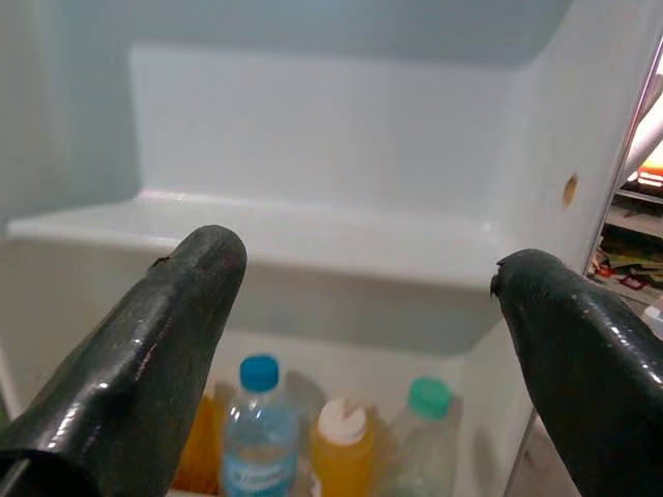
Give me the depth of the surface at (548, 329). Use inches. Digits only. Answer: 3.1
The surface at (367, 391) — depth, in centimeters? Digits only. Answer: 29.0
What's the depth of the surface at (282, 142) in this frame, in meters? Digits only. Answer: 0.245
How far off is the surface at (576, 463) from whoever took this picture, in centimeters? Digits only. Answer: 7.0
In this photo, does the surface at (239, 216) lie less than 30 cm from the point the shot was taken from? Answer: yes
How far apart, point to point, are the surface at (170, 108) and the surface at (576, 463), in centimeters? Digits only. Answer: 25.6
